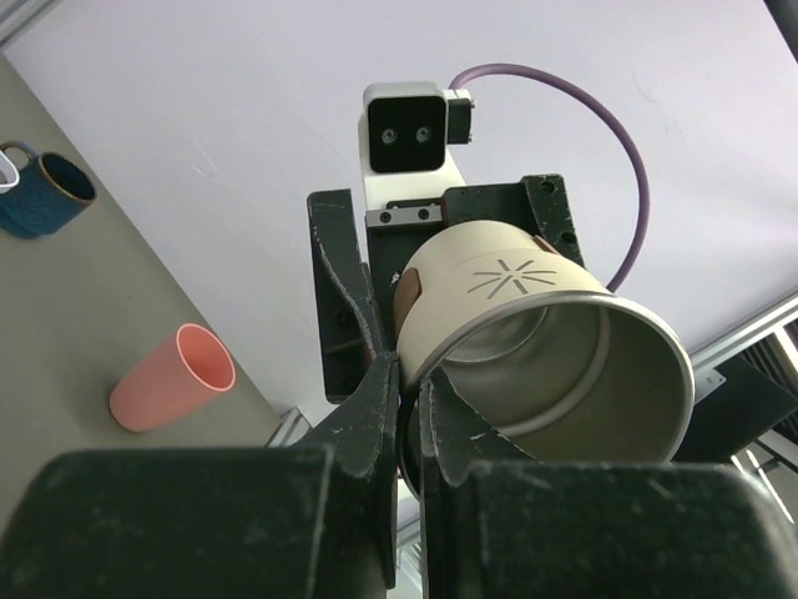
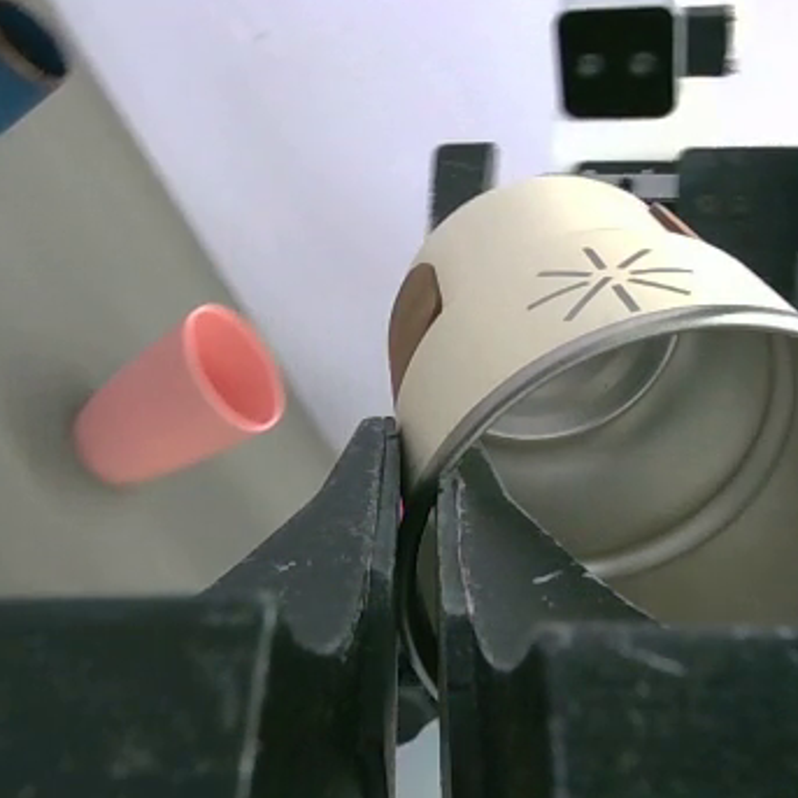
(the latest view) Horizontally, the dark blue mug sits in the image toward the left.
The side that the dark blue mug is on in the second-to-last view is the left.
